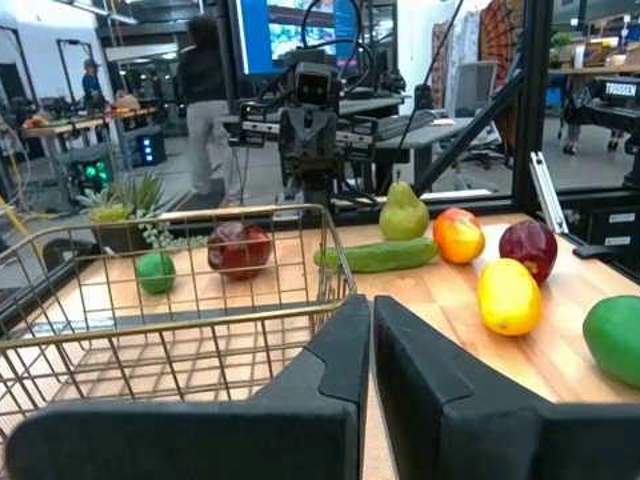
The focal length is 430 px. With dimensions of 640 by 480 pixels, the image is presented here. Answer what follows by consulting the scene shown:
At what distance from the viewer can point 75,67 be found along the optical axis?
16.765ft

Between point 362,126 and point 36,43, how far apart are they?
18.375ft

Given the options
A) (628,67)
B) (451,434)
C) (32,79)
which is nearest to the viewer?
(451,434)

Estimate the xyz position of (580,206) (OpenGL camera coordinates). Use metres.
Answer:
(0.461, 0.060, -0.749)

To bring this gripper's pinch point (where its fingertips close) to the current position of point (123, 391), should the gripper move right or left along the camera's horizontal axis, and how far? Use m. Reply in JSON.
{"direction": "left", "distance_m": 0.183}

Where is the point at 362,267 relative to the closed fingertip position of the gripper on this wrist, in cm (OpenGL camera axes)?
(4.2, -1.5, -44.9)

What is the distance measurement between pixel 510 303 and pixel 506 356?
48mm

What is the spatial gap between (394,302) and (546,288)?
18.11 inches

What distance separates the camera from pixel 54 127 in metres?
4.349

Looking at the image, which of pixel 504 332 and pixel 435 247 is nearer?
pixel 504 332

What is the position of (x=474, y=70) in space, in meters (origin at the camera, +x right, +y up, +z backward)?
(1.224, 1.349, -3.395)

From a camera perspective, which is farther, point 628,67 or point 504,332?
point 628,67

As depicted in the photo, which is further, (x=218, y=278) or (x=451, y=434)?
(x=218, y=278)

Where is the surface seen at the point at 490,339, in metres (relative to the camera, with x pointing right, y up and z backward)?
(0.162, -0.094, -0.404)

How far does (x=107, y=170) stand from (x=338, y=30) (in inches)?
155.17

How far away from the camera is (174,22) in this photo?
5.381 metres

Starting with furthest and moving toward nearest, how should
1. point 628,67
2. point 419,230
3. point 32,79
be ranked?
point 32,79 → point 628,67 → point 419,230

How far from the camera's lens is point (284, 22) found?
1.468 m

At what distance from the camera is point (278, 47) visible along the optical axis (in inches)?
57.50

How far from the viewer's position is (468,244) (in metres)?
0.541

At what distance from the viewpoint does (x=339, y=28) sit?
1.724 m

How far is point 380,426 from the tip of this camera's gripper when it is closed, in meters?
0.237

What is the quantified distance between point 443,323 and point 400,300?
0.065 metres

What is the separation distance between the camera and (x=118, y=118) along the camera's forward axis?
529.0 cm

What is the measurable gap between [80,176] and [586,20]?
20.138ft

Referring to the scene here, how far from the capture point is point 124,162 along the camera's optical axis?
17.817 ft

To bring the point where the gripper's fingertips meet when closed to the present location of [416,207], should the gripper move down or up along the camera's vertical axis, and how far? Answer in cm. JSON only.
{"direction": "up", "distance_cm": 6.9}
